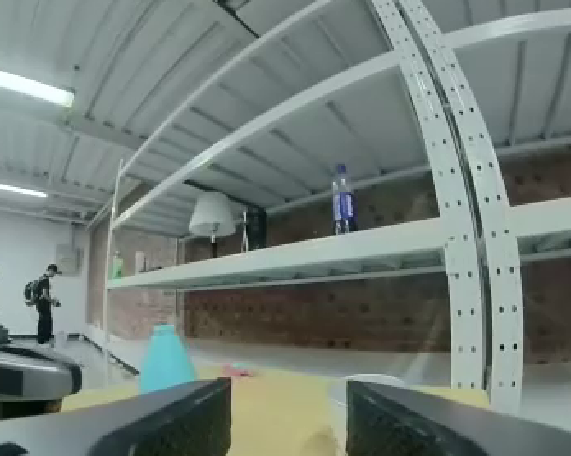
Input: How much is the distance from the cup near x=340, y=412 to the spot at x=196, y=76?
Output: 2.649 m
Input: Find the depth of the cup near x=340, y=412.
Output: 0.171 m
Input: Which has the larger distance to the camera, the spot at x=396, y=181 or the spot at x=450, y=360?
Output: the spot at x=396, y=181
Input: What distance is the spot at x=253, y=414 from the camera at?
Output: 0.311 m
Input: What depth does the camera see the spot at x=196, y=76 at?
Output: 2.109 m
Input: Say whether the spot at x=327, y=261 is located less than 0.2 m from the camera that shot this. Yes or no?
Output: no
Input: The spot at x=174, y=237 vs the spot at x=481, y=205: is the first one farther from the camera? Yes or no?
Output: yes
